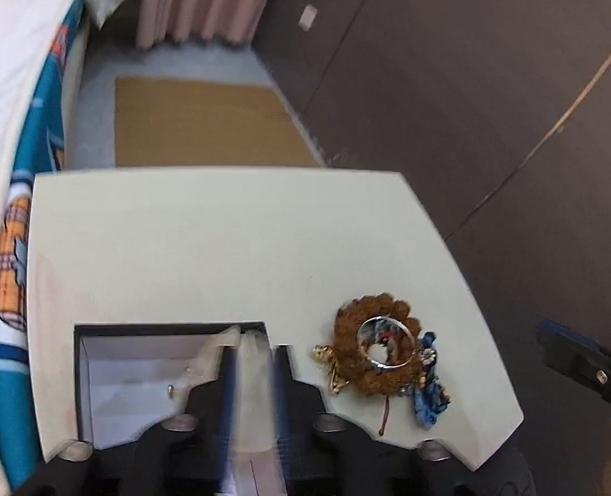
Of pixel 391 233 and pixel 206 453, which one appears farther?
pixel 391 233

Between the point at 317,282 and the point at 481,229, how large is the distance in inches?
23.27

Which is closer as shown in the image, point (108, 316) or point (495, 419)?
point (108, 316)

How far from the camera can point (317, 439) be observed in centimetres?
7.1

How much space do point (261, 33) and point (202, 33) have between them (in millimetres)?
302

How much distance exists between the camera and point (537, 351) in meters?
0.596

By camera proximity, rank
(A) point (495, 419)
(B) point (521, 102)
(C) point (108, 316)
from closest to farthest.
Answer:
1. (C) point (108, 316)
2. (A) point (495, 419)
3. (B) point (521, 102)

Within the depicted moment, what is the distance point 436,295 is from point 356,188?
0.506 ft

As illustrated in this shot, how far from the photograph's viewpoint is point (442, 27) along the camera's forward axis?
2.359ft

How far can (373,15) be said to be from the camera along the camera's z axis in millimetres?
904

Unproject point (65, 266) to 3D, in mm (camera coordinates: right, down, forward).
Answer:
(-171, 12, 203)

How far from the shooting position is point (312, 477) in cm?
6.1

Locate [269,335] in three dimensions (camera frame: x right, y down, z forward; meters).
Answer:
(-0.026, 0.065, 0.250)

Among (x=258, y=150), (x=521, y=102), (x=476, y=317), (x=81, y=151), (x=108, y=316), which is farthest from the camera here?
(x=258, y=150)

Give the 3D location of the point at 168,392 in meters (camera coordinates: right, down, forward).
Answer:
(-0.084, 0.091, 0.190)

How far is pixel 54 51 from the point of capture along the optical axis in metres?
0.362

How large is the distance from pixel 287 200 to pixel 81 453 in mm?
304

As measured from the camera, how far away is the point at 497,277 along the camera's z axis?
69.4cm

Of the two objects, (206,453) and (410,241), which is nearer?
(206,453)

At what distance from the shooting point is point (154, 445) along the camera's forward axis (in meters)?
0.063

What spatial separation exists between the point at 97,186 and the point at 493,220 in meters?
0.752

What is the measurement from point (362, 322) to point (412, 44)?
87.0 cm

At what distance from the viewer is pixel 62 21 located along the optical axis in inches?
16.36
